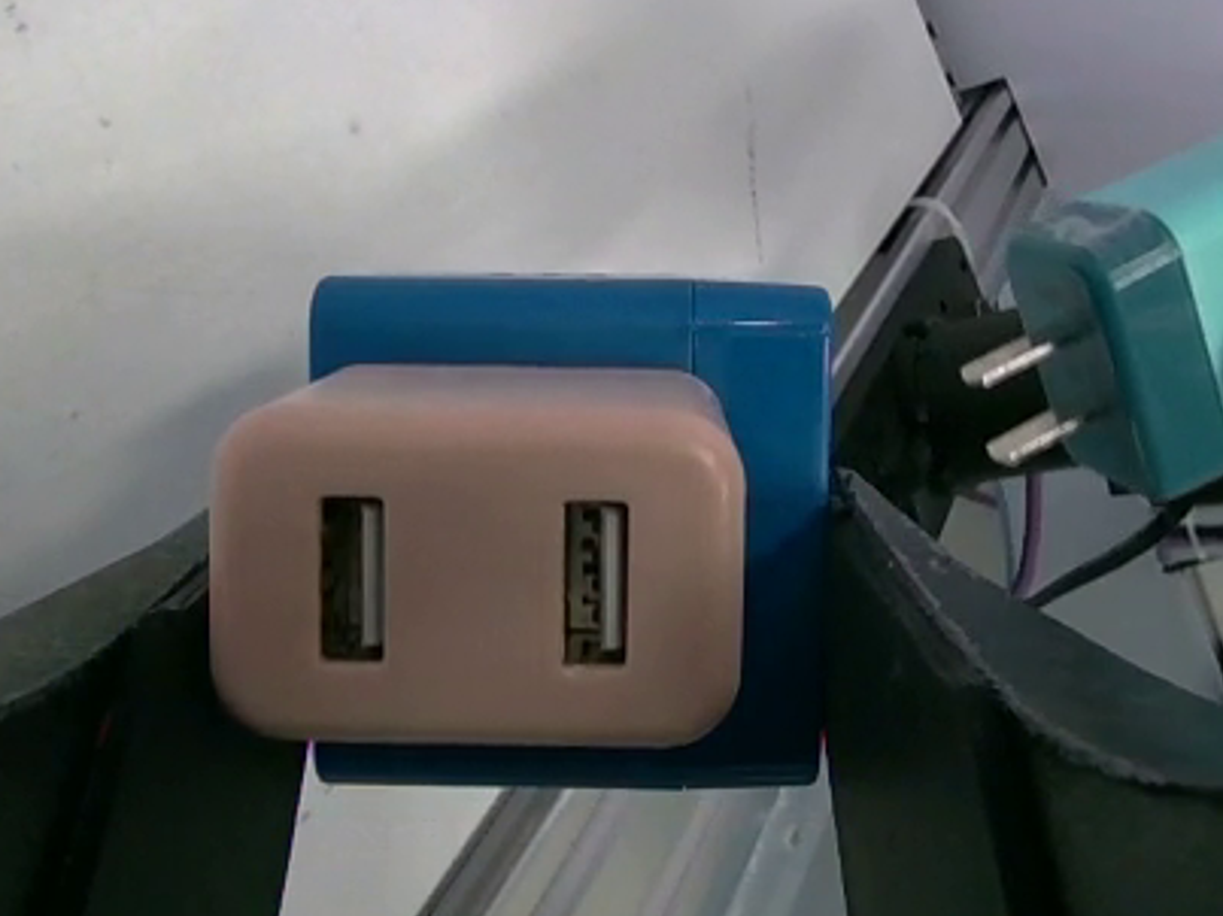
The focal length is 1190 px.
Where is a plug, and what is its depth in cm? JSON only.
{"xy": [1136, 283], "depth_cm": 15.8}
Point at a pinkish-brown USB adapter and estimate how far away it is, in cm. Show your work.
Pixel: (484, 556)
Edges: (213, 550), (741, 560)
Apparent span = sqrt((741 - 213)^2 + (560 - 550)^2) = 528 px
True span: about 4.0 cm
Distance = focal length * true span / apparent span = 1190 * 4.0 / 528 = 9.0 cm
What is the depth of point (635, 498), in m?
0.09
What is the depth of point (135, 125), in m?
0.22
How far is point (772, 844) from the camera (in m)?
0.33
